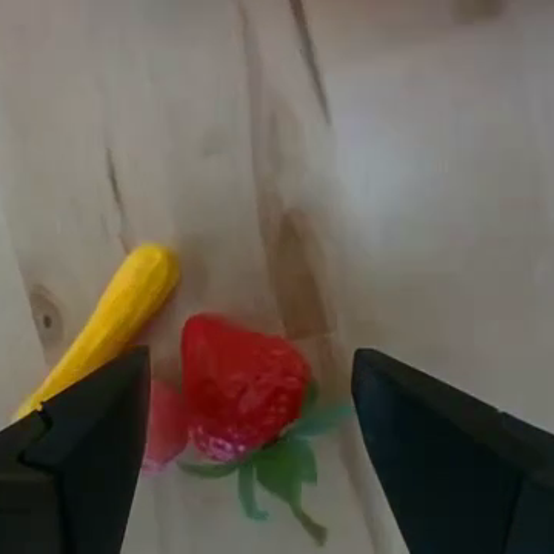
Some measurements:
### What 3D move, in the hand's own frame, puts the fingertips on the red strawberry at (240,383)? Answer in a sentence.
Using the gripper's own axes, the move from the fingertips to the red strawberry at (240,383) is 0.2 cm to the left, 0.6 cm down and 0.3 cm forward.

